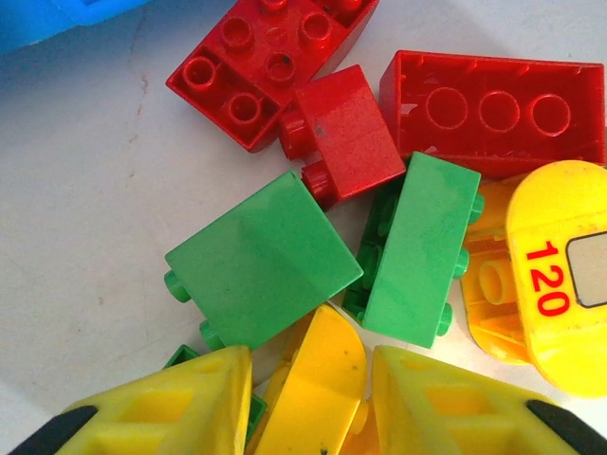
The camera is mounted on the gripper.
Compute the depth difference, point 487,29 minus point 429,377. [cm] 6.2
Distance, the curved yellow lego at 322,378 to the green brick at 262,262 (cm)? 3.2
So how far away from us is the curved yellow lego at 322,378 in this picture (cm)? 9.1
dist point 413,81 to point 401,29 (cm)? 3.6
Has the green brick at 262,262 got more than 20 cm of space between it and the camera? no
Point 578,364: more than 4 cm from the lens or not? yes
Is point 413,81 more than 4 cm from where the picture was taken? yes
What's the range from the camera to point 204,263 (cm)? 9.1
